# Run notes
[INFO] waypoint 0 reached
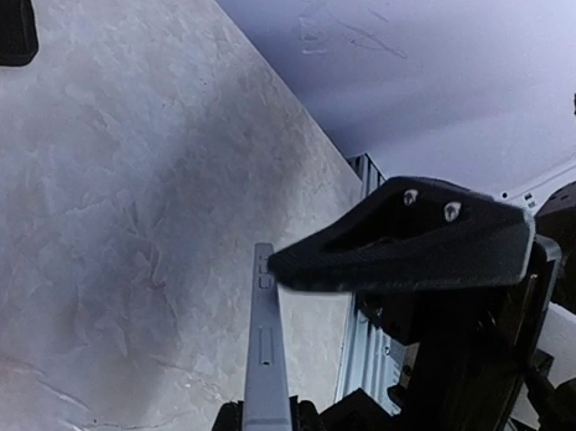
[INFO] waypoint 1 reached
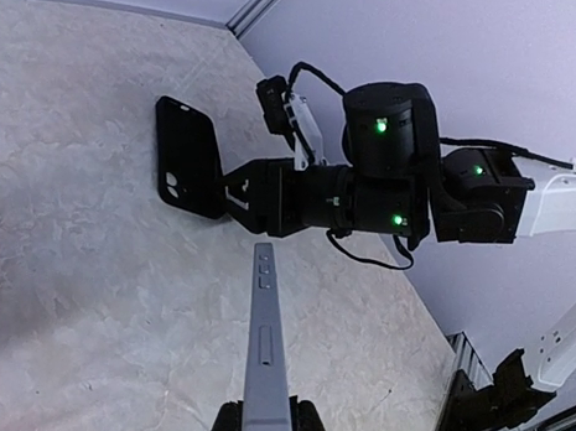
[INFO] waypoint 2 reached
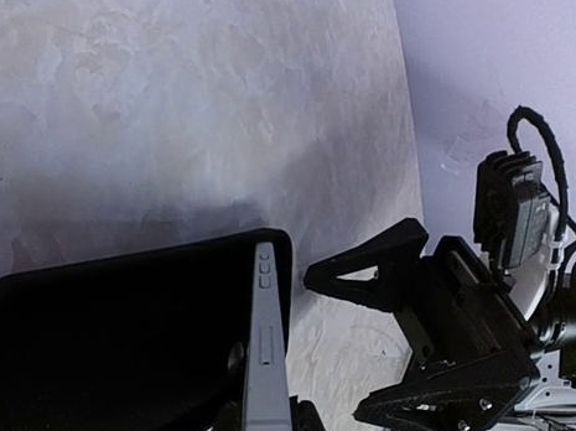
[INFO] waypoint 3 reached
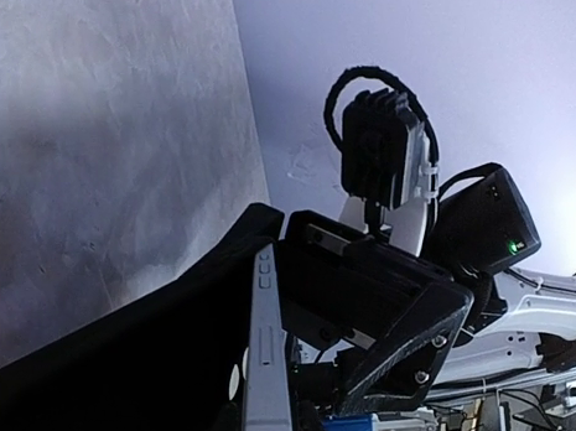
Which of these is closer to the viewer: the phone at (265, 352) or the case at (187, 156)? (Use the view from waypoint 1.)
The phone, by the look of it.
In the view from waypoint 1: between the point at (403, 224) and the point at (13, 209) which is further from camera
The point at (403, 224) is further away.
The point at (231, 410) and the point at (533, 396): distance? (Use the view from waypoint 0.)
I'd say 11.0 cm.
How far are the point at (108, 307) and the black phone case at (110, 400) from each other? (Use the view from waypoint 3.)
Looks like 10.5 cm.
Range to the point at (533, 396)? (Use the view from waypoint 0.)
Maybe 12.9 cm.
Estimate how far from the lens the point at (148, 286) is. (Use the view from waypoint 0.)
27.0 cm, roughly.
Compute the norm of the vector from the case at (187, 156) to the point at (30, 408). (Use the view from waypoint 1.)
Roughly 30.0 cm in a straight line.
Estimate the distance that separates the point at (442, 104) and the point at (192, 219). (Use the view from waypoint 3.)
Around 48.0 cm, point to point.
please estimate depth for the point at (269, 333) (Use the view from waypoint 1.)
Approximately 10.2 cm.
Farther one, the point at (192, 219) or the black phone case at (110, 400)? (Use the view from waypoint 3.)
The point at (192, 219), by depth.
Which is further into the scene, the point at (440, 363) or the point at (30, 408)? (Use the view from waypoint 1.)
I'd go with the point at (440, 363).
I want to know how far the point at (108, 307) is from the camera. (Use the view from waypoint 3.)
Around 18.8 cm.
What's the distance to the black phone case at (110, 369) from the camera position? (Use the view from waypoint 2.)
About 12.7 cm.
